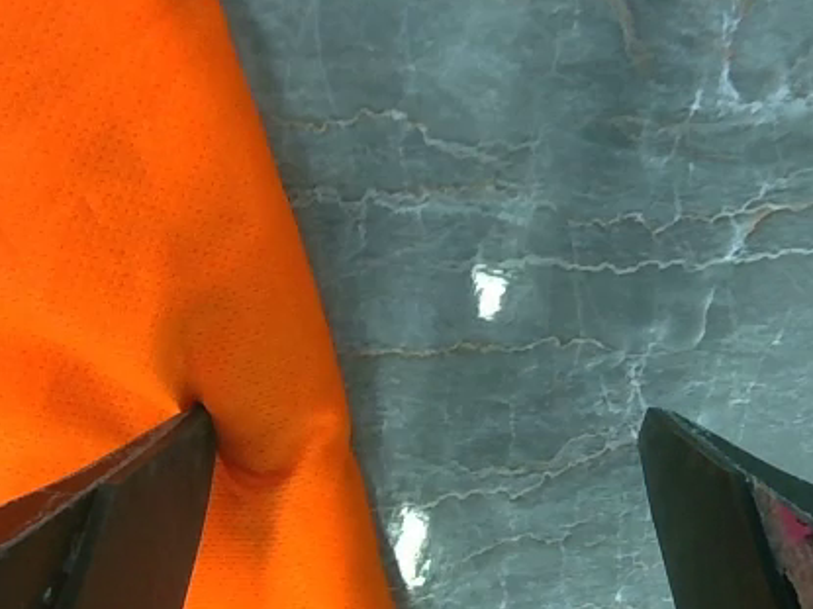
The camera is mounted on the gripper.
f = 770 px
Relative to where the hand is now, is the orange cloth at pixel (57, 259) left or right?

Left

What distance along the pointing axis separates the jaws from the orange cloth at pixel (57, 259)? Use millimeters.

13 mm

